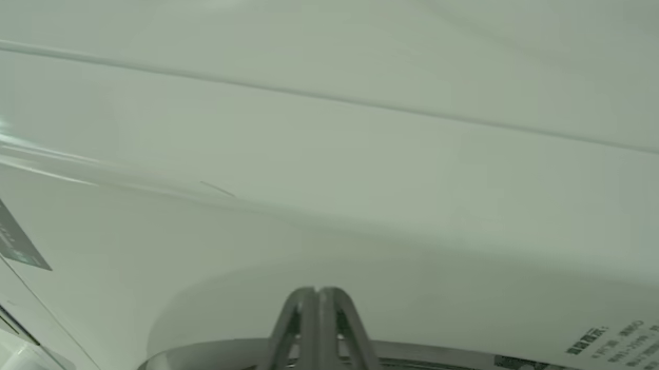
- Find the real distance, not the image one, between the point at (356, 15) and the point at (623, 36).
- approximately 98 mm
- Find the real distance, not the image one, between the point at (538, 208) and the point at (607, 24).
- approximately 101 mm
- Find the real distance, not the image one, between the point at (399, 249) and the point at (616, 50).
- approximately 117 mm
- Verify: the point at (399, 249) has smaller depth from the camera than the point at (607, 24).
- yes
